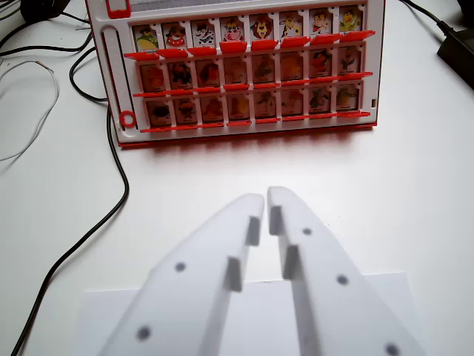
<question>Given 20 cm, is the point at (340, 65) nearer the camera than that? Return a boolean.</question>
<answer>false</answer>
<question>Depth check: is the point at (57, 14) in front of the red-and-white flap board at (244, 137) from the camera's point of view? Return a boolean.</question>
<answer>false</answer>
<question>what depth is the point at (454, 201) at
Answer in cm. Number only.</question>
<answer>25.7</answer>
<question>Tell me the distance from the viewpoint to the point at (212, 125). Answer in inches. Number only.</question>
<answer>11.5</answer>
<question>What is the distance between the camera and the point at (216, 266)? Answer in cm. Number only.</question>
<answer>6.6</answer>
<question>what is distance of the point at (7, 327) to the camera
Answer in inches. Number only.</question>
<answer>8.7</answer>
